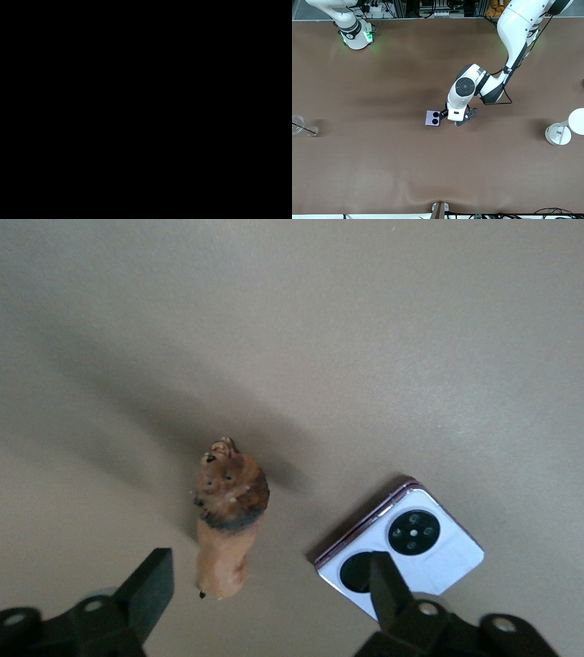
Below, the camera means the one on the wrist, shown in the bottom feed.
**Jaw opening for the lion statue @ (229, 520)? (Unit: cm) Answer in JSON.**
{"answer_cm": 2.6}

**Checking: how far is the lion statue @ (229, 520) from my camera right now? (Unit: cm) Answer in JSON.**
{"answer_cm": 14.5}

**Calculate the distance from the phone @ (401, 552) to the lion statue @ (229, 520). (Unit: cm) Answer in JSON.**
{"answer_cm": 11.8}

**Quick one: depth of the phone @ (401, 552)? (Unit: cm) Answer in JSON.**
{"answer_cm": 21.2}

